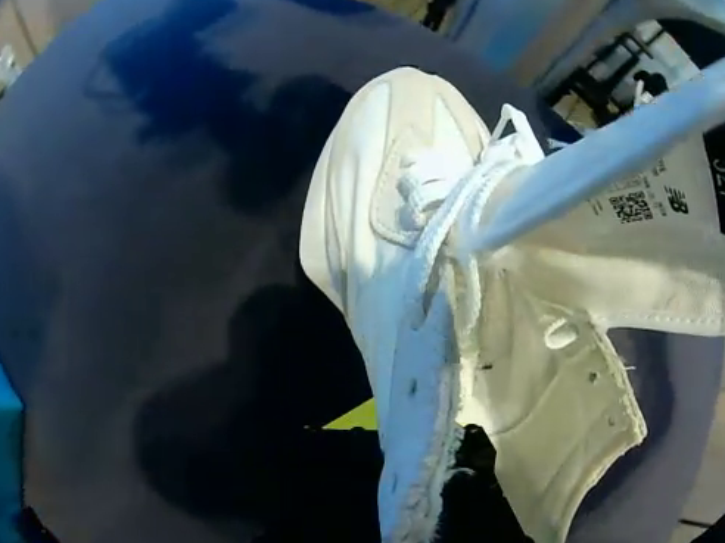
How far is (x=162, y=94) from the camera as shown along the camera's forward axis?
24.4 centimetres

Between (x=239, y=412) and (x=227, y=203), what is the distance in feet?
0.51

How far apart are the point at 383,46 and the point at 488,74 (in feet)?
0.46

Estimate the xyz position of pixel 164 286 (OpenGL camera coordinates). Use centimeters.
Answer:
(-15.3, -1.0, -20.4)

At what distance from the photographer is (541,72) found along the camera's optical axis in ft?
1.75

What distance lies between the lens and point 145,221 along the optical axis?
213 mm

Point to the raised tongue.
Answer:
[663,197]

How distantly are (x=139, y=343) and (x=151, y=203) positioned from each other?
0.11 metres

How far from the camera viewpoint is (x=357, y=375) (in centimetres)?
21.0

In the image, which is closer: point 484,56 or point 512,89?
point 512,89

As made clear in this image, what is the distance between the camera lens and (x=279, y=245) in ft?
0.74

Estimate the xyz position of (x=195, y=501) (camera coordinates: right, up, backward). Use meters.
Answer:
(-0.135, -0.173, -0.164)

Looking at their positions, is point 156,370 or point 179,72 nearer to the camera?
point 156,370

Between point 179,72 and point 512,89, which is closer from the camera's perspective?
point 179,72

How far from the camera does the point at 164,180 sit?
0.733 ft

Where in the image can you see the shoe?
(413, 271)

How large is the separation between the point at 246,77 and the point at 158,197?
15.2 centimetres

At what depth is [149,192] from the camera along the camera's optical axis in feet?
0.72

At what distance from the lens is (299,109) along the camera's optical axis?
25.9 cm
